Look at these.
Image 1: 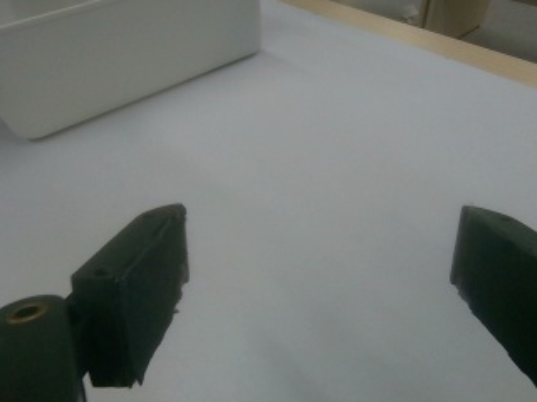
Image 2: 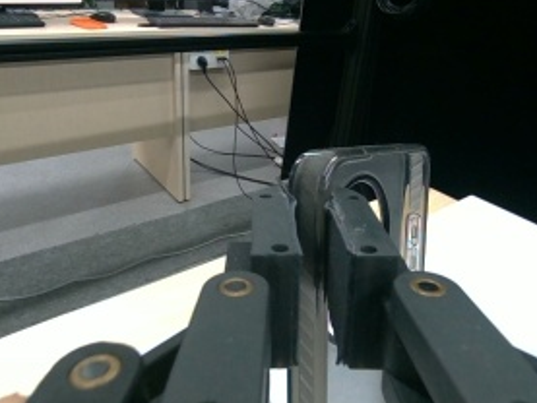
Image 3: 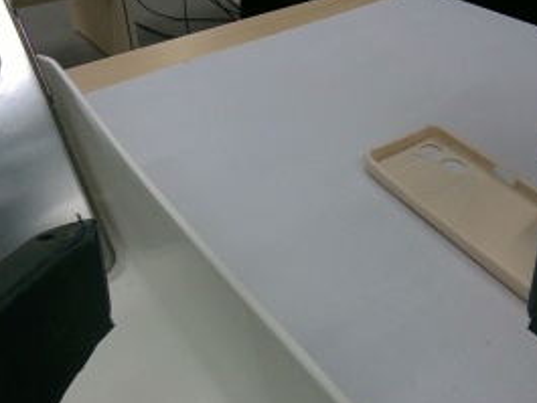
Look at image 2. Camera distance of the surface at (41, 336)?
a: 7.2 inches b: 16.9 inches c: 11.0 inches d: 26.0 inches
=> b
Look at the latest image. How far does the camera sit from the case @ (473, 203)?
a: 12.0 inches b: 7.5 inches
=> a
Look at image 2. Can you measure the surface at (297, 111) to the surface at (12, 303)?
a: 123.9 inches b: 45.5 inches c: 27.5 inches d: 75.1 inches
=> b
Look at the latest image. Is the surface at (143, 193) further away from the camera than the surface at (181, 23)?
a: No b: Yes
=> a
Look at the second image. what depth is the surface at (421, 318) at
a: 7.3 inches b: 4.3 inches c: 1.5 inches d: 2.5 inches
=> d
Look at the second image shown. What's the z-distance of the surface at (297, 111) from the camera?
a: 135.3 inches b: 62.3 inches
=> b
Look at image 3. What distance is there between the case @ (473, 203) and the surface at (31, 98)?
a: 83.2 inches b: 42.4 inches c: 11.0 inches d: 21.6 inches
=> c
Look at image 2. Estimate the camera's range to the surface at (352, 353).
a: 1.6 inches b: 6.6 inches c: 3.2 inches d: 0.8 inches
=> c
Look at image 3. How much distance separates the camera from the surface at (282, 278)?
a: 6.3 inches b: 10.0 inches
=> b
